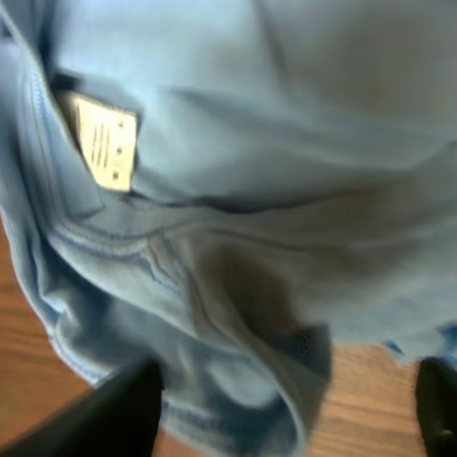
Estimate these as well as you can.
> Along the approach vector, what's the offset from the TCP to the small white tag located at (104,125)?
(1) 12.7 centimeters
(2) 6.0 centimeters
2
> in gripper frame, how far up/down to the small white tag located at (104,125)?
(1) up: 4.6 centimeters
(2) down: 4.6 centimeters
1
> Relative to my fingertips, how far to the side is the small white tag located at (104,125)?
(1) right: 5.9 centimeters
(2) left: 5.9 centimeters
2
